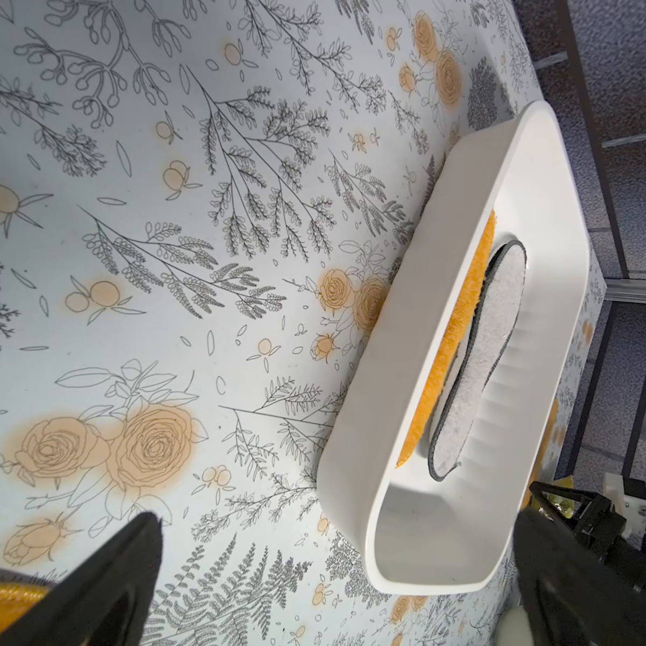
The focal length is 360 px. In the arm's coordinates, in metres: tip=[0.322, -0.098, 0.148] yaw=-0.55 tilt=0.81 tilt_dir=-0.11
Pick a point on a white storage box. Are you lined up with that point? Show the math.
White storage box: pixel (429, 532)
Where the gripper would land if it went straight down: (161, 397)
Gap right in the picture ~ 0.226 m
Gap up in the picture ~ -0.177 m
Picture right, in the arm's axes = (cos(yaw), sin(yaw)) = (cos(-0.55), sin(-0.55)) = (0.853, -0.523)
Picture up, in the arm's axes = (-sin(yaw), cos(yaw)) = (0.523, 0.853)
Move = gap right * picture right + gap up * picture up = 0.226 * (0.853, -0.523) + (-0.177) * (0.523, 0.853) = (0.100, -0.269) m
Target = tip + move = (0.322, -0.098) + (0.100, -0.269) = (0.422, -0.367) m
Length of the move = sqrt(0.100**2 + (-0.269)**2) = 0.287 m
Lined up (within 0.02 m)? 0.287 >= 0.02, so no
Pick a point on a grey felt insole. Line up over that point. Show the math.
Grey felt insole: pixel (497, 308)
Where the gripper would land if it went straight down: (161, 397)
Gap right in the picture ~ 0.331 m
Gap up in the picture ~ 0.017 m
Picture right, in the arm's axes = (cos(yaw), sin(yaw)) = (cos(-0.55), sin(-0.55)) = (0.853, -0.523)
Picture up, in the arm's axes = (-sin(yaw), cos(yaw)) = (0.523, 0.853)
Move = gap right * picture right + gap up * picture up = 0.331 * (0.853, -0.523) + 0.017 * (0.523, 0.853) = (0.291, -0.159) m
Target = tip + move = (0.322, -0.098) + (0.291, -0.159) = (0.613, -0.257) m
Length of the move = sqrt(0.291**2 + (-0.159)**2) = 0.332 m
Lined up already (within 0.02 m)? 0.332 >= 0.02, so no
